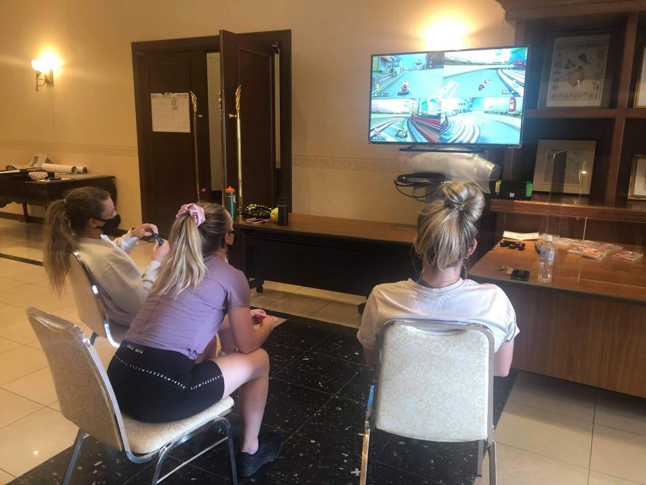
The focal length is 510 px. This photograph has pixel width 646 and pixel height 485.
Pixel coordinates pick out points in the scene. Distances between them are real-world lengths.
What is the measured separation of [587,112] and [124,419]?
9.11 ft

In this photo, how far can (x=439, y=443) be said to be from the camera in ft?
6.69

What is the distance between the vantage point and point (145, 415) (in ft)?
4.85

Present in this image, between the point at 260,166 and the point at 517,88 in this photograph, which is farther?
the point at 260,166

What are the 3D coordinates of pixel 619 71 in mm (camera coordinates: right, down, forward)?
(1703, -984, 2949)

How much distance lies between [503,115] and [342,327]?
1.62m

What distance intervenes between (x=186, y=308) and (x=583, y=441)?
1.66m

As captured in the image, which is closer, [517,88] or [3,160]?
[517,88]

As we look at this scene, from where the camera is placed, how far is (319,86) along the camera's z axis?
425cm

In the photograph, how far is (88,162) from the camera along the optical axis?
19.3 feet

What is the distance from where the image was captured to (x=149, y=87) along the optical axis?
5.22 m

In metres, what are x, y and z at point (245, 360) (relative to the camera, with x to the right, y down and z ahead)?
(-0.26, 0.40, 1.74)

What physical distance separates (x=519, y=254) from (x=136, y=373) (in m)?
1.94

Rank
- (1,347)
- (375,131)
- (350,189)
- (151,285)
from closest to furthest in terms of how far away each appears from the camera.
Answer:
(151,285)
(1,347)
(375,131)
(350,189)

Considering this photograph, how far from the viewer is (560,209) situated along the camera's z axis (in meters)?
2.53

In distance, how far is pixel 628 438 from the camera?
82.0 inches

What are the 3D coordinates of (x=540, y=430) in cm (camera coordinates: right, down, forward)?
(91, 78, 214)

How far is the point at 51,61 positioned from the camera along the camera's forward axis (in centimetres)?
586

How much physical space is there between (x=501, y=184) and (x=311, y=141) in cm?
181

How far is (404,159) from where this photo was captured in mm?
3400

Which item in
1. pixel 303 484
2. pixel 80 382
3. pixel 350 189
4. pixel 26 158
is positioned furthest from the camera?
pixel 26 158

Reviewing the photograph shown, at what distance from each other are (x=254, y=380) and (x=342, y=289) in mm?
1483

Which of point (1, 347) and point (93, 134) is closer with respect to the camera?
point (1, 347)
